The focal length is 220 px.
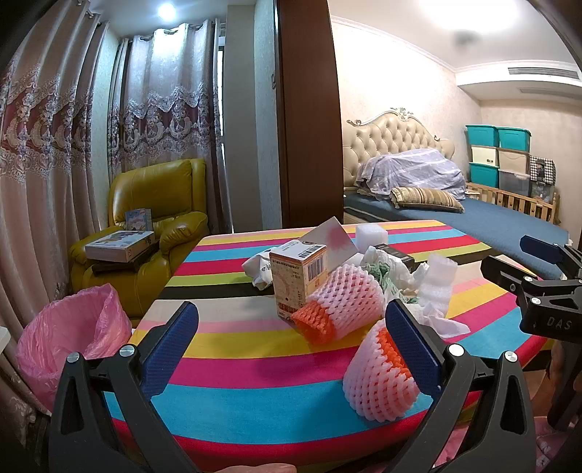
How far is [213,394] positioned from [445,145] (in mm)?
3316

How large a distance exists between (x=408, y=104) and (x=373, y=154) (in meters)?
0.957

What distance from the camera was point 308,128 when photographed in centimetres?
83.5

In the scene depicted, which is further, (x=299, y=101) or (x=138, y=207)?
(x=138, y=207)

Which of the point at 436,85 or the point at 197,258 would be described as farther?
the point at 436,85

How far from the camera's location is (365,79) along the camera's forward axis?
1916 millimetres

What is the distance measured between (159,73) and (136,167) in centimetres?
88.2

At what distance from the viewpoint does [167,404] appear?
0.154 meters

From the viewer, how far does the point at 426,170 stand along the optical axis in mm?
1731

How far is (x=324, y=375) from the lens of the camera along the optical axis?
20.2 centimetres

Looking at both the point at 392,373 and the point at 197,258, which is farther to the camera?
the point at 197,258

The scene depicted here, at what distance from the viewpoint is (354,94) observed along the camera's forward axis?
6.363 ft

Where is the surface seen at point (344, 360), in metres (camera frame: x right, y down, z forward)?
(0.057, 0.132, 0.218)

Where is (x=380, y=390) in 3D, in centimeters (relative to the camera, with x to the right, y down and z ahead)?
(6.6, 11.2, 13.2)

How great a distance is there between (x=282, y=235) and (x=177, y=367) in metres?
0.472

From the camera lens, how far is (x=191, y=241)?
105.5 centimetres

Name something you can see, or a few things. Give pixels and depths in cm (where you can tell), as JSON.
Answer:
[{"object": "yellow armchair", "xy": [156, 204], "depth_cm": 138.8}, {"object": "orange carton", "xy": [297, 273], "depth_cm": 25.1}, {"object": "pink bag", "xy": [69, 338]}, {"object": "striped table", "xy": [255, 400], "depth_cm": 17.4}, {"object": "brown pillar", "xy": [309, 109], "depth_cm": 80.9}]

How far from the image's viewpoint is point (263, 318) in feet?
0.979
